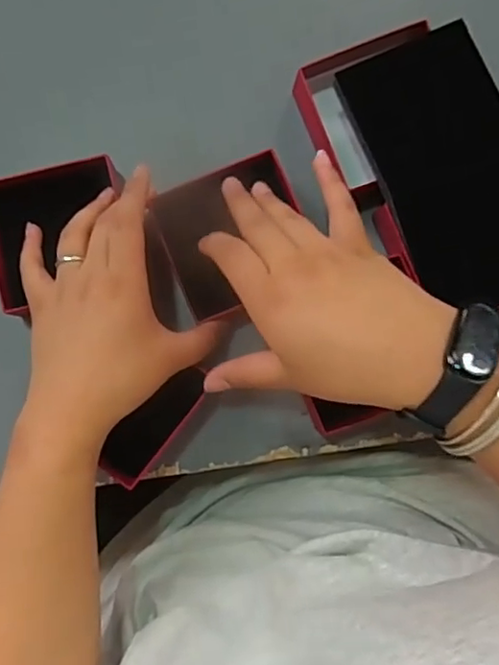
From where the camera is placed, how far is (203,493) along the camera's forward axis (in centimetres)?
46.1

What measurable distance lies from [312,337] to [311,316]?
0.41 inches

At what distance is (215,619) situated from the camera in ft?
1.034

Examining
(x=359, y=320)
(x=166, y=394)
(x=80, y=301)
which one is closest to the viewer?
(x=359, y=320)

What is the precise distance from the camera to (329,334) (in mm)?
291

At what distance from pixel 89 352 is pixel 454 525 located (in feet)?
0.837

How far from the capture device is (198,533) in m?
0.393

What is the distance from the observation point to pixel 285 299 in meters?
0.300

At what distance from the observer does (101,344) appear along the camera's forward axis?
12.27 inches

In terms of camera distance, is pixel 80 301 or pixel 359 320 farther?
pixel 80 301

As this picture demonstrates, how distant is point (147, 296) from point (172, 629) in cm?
18.4

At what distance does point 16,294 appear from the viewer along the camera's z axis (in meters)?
0.366

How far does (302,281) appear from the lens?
0.302 meters

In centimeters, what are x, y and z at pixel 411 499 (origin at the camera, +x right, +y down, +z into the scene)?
(10.5, 11.0, 40.8)

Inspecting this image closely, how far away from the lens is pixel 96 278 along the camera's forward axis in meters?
0.329

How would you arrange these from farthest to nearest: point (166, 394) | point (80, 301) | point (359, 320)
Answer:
point (166, 394)
point (80, 301)
point (359, 320)

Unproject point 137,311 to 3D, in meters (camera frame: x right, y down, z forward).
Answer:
(-0.064, -0.012, 0.324)

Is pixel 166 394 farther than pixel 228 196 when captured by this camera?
Yes

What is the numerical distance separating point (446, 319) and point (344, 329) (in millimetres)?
46

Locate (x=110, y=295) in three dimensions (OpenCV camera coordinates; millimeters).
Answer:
(-78, -21, 321)

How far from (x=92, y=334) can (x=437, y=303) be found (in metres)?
0.177

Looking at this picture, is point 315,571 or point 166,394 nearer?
point 315,571

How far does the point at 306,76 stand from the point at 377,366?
0.201 meters
